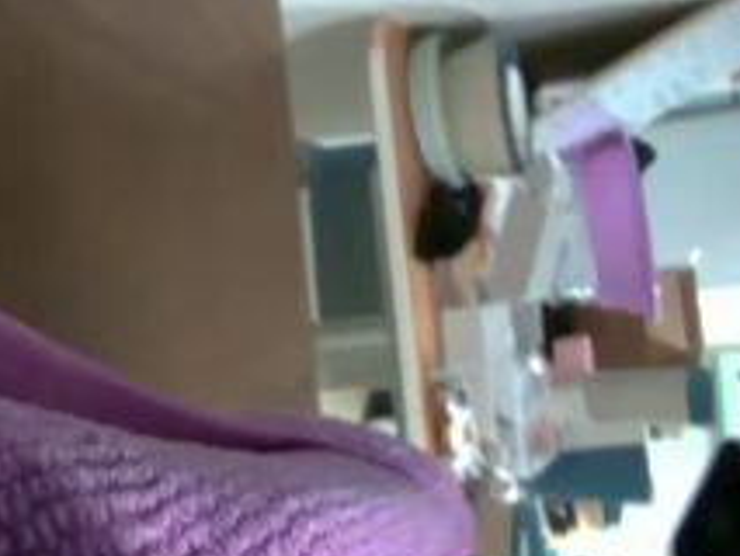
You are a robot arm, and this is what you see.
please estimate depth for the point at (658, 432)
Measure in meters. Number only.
1.8
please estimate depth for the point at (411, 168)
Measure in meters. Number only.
1.3
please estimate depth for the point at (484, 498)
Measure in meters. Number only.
1.4
